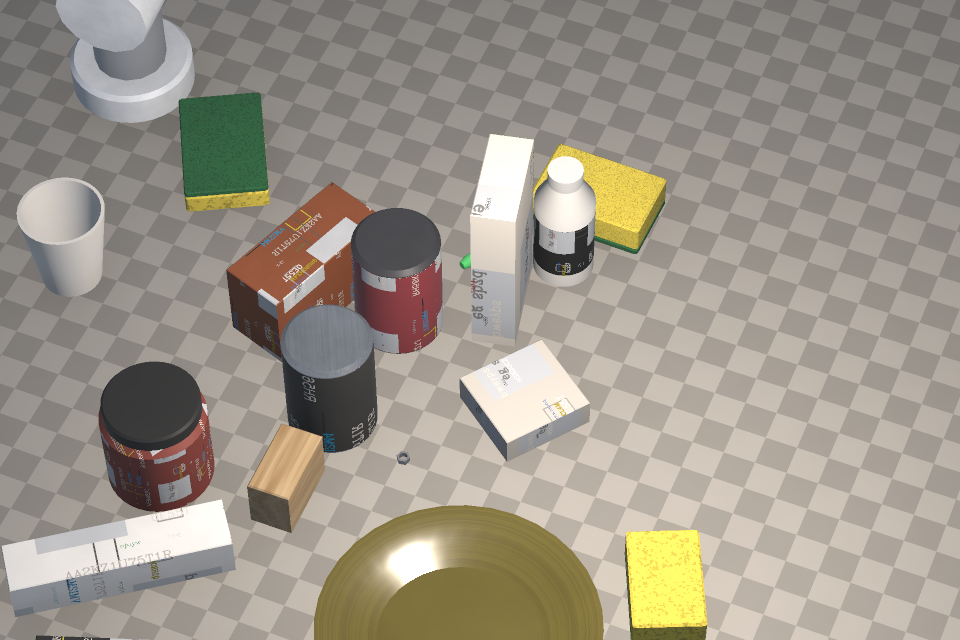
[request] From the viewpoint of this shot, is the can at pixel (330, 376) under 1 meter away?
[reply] no
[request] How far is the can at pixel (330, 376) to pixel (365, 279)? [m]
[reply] around 0.11 meters
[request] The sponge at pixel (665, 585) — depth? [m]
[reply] around 2.28 meters
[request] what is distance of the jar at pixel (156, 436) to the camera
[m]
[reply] around 2.28 meters
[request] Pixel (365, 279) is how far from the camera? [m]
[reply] around 2.39 meters
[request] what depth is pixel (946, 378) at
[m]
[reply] around 2.44 meters
